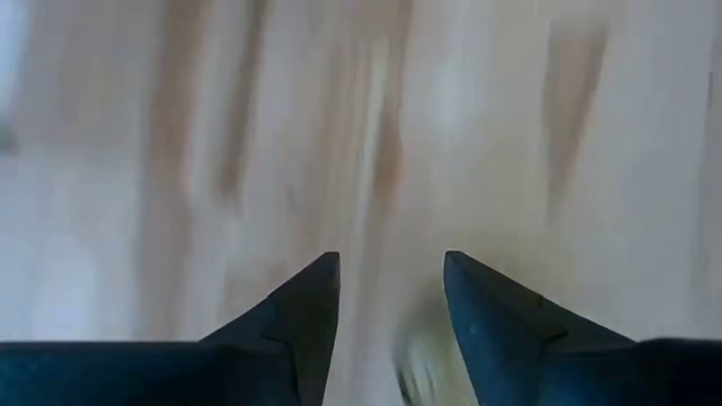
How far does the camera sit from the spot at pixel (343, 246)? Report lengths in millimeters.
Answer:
About 232mm.
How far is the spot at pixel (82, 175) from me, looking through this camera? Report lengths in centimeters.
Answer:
I'd say 28.0cm.
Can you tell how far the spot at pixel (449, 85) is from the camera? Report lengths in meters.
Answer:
Roughly 0.226m.
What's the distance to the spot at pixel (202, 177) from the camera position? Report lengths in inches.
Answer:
About 10.1in from the camera.
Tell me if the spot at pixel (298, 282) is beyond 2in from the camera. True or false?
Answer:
True.
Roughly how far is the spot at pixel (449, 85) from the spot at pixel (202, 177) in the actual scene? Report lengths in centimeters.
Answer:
The distance is about 17.9cm.
